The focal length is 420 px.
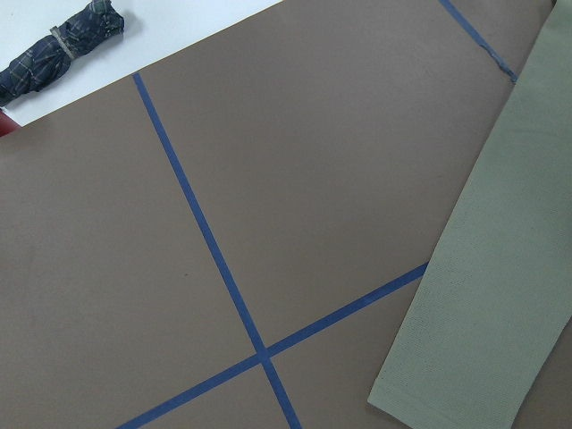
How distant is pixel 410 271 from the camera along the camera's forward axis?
427 mm

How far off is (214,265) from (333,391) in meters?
0.176

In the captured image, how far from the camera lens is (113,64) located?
0.681 m

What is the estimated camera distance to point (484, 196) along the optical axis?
444mm

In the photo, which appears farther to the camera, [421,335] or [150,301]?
[150,301]

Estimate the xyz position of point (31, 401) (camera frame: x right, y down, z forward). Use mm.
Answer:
(-261, 189, 423)

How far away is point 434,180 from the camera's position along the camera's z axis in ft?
1.495

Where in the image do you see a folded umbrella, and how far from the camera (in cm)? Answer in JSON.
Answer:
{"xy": [63, 46], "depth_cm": 66.2}

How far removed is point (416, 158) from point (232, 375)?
304 millimetres

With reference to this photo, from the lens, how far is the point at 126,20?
27.98 inches

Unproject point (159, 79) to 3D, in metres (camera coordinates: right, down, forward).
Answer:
(-0.165, -0.179, 0.540)

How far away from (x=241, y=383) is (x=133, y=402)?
0.110m

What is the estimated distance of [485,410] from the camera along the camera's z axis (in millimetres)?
378

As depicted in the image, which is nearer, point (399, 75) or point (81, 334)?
point (81, 334)

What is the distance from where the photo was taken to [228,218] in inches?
18.37

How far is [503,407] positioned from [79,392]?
41.1cm

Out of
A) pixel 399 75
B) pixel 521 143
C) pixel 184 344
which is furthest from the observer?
pixel 399 75

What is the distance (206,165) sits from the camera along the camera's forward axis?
0.491 metres
